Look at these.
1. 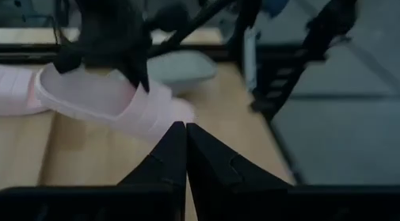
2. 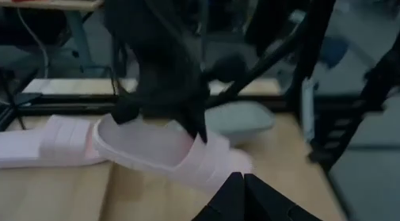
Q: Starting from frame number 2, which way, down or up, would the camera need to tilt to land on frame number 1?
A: down
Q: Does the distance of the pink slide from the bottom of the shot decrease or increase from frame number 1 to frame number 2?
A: decrease
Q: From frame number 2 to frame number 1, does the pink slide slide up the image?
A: yes
